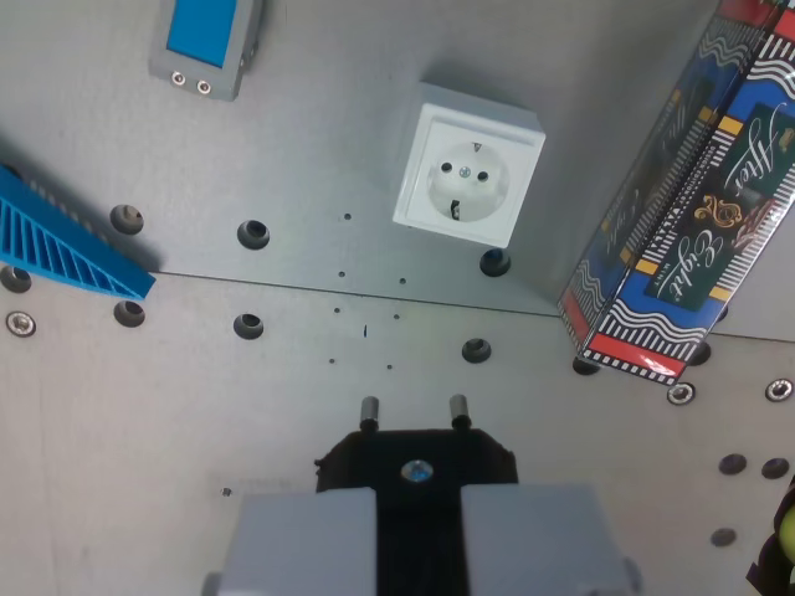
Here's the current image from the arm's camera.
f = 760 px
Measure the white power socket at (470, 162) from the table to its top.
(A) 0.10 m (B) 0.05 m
B
